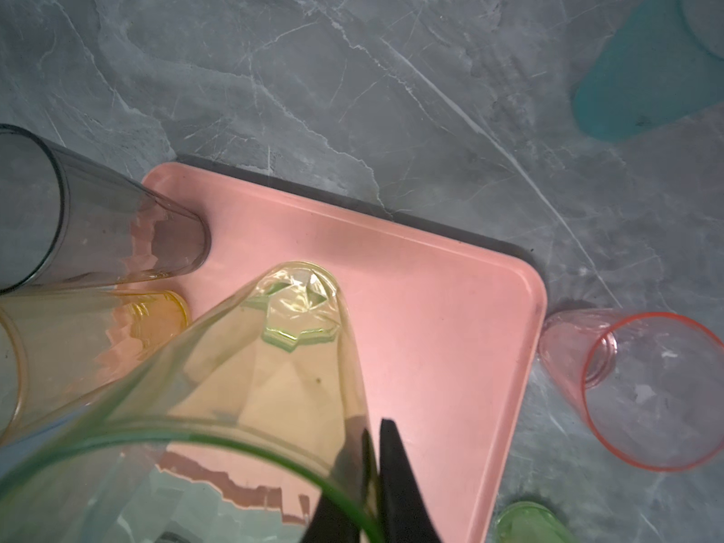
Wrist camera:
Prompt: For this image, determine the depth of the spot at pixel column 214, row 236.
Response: Estimated at 292 mm.

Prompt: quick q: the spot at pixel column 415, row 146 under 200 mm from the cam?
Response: No.

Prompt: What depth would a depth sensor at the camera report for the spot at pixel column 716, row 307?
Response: Estimated at 250 mm.

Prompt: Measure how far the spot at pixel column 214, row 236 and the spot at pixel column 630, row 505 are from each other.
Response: Roughly 427 mm.

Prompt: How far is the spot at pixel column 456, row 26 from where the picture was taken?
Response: That's 268 mm.

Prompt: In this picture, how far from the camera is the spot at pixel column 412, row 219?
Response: Somewhere near 275 mm.

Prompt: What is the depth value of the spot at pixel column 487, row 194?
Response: 268 mm, roughly.

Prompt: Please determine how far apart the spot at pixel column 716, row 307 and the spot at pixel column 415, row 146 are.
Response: Roughly 277 mm in a straight line.

